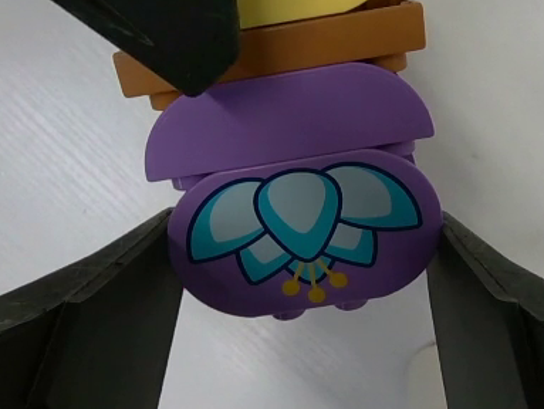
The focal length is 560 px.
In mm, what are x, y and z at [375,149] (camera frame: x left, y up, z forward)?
(-22, 12, 118)

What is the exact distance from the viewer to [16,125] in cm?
23.3

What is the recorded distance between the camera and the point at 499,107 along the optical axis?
216mm

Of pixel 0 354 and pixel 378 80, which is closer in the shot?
pixel 0 354

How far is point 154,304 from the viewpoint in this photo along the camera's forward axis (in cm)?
12.3

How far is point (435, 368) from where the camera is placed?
0.745 ft

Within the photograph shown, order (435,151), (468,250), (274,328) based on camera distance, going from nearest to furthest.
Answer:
(468,250), (435,151), (274,328)

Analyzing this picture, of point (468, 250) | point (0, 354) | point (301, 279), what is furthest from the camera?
point (301, 279)

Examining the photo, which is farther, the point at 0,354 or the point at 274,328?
the point at 274,328

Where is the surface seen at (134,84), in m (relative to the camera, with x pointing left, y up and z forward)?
(0.029, 0.025, 0.119)

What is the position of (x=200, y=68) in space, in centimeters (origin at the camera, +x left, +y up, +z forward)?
(1.2, 2.2, 9.2)

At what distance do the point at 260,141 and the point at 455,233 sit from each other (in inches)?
1.83

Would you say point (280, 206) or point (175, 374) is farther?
point (175, 374)

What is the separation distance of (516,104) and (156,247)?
0.161 m

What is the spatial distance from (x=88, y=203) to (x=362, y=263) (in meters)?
0.149

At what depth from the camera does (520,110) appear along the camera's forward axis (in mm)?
215

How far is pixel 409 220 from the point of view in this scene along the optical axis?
4.87 inches

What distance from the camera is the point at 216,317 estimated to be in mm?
251

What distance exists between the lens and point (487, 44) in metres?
0.209

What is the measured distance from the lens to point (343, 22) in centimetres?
10.7

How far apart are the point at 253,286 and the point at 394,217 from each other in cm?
3.6

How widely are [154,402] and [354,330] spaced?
13.6 centimetres
